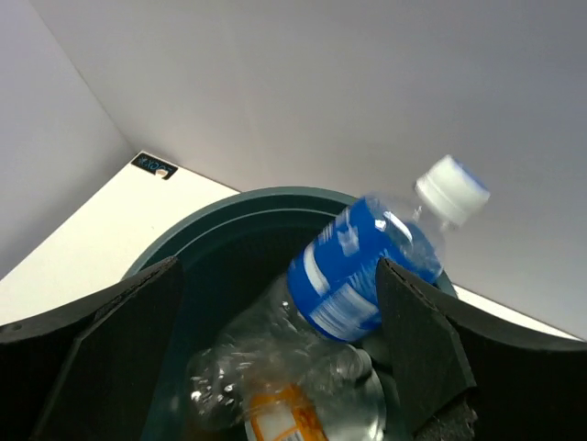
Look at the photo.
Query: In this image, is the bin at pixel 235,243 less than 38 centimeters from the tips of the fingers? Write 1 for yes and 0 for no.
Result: 1
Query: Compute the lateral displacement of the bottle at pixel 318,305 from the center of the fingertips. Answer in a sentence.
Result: Measured left/right from the fingertips, the bottle at pixel 318,305 sits 2.1 centimeters to the right.
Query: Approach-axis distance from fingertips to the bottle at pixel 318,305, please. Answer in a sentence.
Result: The approach-axis offset between the TCP and the bottle at pixel 318,305 is 1.4 centimeters.
